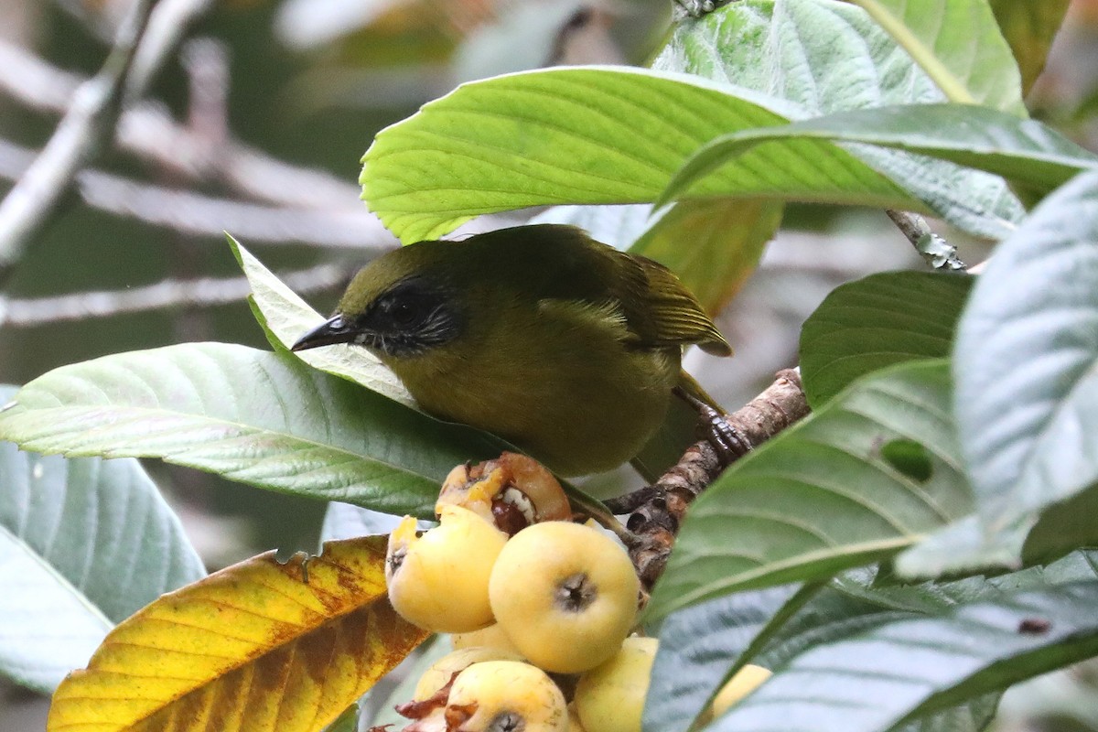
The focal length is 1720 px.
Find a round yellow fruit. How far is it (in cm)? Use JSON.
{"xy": [565, 595], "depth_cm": 32.3}
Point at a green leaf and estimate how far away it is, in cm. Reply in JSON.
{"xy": [588, 150], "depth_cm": 37.6}
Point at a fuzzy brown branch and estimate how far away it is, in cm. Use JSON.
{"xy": [698, 474], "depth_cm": 40.5}
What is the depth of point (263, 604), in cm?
38.0
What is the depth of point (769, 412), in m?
0.45
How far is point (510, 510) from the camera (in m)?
0.35
